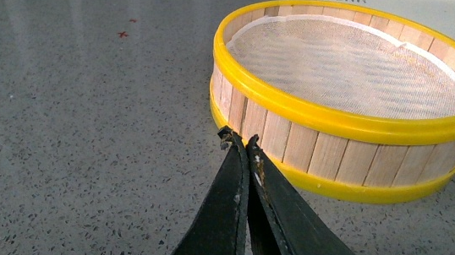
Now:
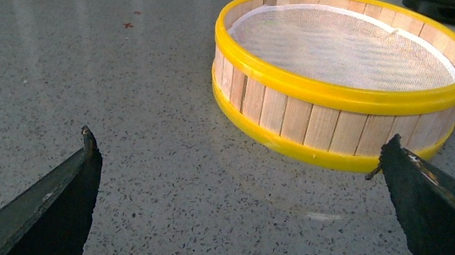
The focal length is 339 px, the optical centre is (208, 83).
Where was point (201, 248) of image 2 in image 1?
out of view
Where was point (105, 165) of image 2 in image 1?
[93, 195]
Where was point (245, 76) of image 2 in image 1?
[245, 97]
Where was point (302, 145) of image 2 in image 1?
[306, 173]
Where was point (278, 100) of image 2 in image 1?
[281, 125]
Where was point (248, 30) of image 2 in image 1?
[248, 43]
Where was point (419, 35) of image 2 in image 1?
[429, 50]
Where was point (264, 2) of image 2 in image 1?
[265, 13]
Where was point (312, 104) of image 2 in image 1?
[318, 131]
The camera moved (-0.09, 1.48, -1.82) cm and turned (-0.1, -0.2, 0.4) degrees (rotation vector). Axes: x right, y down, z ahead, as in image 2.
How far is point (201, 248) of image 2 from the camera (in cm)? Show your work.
Same point in image 1: out of view, so can't triangulate
Depth ≈ 18.6 cm
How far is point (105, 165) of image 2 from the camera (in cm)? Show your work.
Same point in image 1: (93, 195)
Lens distortion: small
With the camera's turn undone = (93, 195) rotated by (0.1, 0.2, -0.4) degrees = (95, 195)
Disparity in y = 195 − 165 = 30 px
Pixels from centre = 195 − 83 = 112 px
Depth = (focal length × move down − pixels from centre × move ahead) / disparity = (339 × 1.48 − 112 × (-1.82)) / 30 = (501.72 − (-203.84)) / 30 = 705.56 / 30 = 23.5 cm
